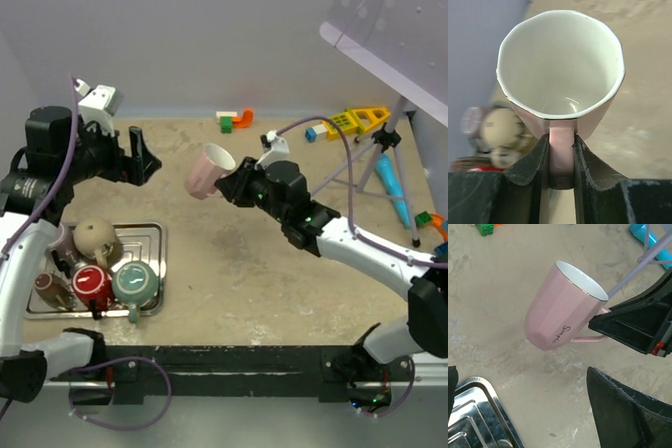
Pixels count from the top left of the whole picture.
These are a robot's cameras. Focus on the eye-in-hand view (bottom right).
My fingers vs the mug located at (562, 308): how far apart, left to right? (in centimeters)
=> right by 4.4
In this picture, how far from the camera is the mug located at (562, 308)? (in centimeters)
=> 26.8
